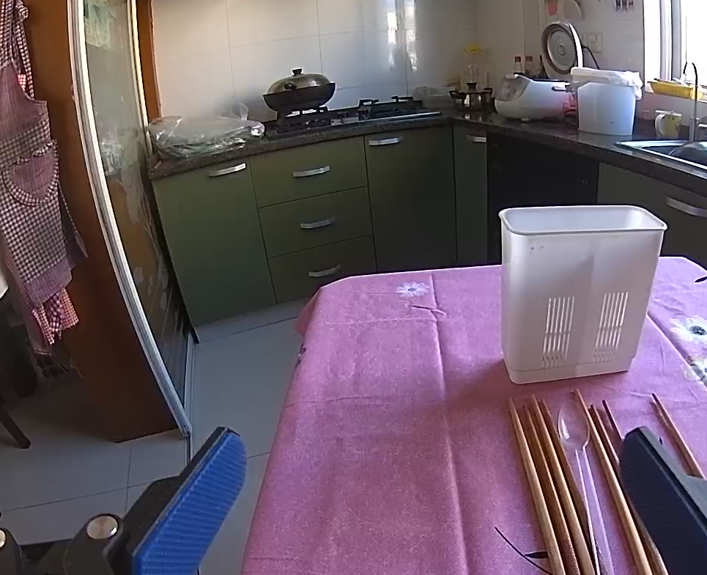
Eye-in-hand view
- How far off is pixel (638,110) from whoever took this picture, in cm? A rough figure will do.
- Estimated at 132 centimeters.
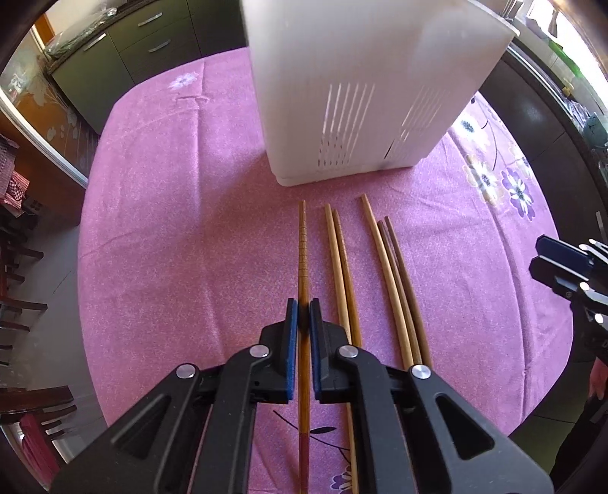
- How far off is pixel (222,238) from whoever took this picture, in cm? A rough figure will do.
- Estimated at 17 centimeters.
